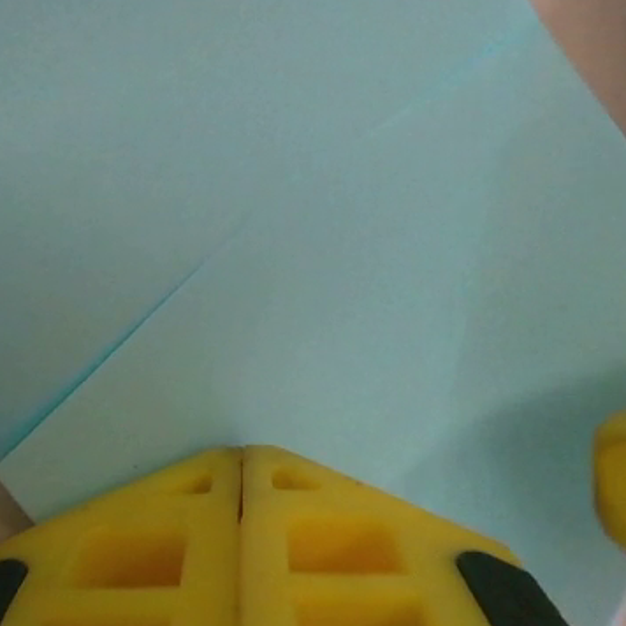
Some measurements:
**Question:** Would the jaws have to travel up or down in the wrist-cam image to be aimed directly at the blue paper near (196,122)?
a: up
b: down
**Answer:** a

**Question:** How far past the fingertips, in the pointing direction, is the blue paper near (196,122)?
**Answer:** 0.012 m

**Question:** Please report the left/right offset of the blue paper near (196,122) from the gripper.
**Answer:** 0.006 m to the left

